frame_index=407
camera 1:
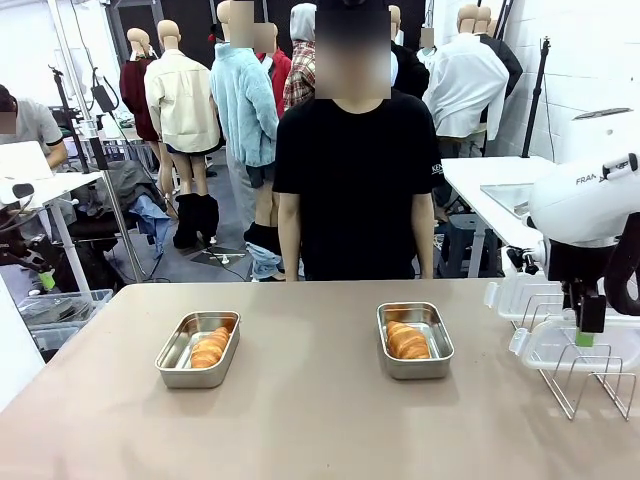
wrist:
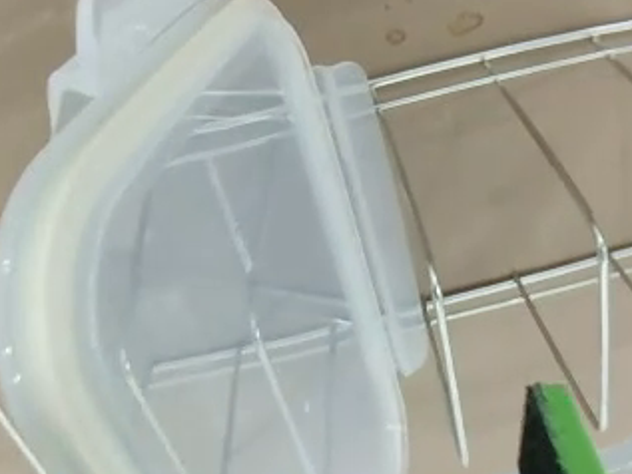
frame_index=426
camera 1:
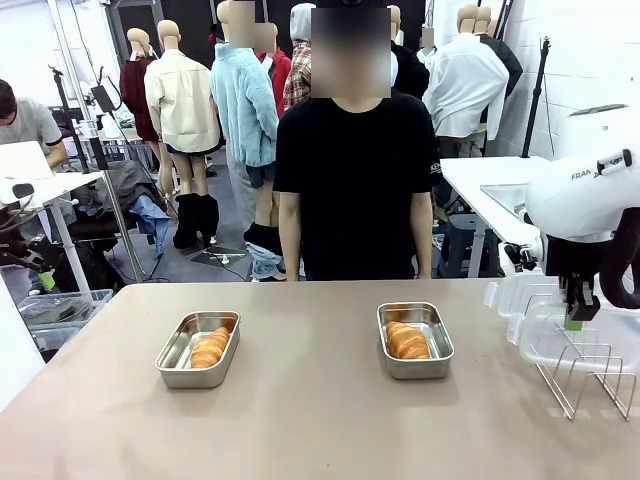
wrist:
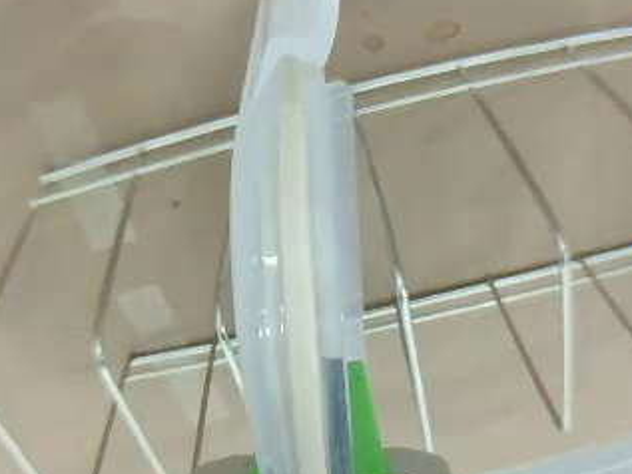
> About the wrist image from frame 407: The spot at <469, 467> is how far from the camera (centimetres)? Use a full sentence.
The image puts the spot at <469, 467> at a depth of 31.9 cm.
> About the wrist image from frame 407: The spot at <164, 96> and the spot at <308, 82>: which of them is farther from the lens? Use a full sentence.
When the spot at <164, 96> and the spot at <308, 82> are compared by camera distance, the farther is the spot at <308, 82>.
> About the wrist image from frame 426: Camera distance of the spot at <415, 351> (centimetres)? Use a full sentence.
The range from the camera to the spot at <415, 351> is 28.9 cm.
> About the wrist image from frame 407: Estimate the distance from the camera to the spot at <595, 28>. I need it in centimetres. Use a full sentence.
The camera is separated from the spot at <595, 28> by 22.0 cm.
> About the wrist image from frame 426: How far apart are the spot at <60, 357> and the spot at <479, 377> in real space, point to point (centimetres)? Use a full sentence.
Taking depth into account, the spot at <60, 357> and the spot at <479, 377> are 17.9 cm apart.
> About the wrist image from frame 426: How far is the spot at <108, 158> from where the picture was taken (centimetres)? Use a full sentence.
In camera coordinates, the spot at <108, 158> has a depth of 24.6 cm.
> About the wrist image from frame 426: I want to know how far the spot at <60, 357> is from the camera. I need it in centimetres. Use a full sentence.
From where the picture was taken, the spot at <60, 357> is about 29.2 cm away.
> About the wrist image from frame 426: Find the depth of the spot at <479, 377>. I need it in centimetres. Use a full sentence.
Measured from the camera, the spot at <479, 377> is 30.0 cm away.
